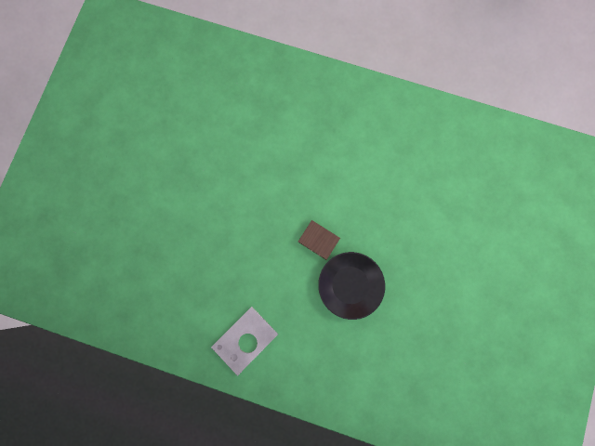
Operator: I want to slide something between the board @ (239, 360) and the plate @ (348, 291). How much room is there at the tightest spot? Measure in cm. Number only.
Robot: 12.6
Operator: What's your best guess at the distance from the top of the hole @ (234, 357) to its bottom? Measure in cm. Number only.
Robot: 0.6
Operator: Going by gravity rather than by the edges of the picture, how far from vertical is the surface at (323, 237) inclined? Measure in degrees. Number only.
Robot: 90
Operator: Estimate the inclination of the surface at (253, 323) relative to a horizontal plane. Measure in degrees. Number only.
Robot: 0
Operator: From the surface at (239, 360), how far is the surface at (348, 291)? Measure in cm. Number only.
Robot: 29.5
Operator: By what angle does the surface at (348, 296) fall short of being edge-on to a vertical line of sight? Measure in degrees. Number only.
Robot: 90
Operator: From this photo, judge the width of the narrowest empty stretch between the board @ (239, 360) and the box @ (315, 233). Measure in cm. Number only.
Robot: 18.5
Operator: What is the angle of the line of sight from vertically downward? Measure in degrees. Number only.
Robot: 9
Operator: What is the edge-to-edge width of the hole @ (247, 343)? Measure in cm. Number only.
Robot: 4.4
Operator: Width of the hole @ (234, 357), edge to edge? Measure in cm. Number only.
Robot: 1.6
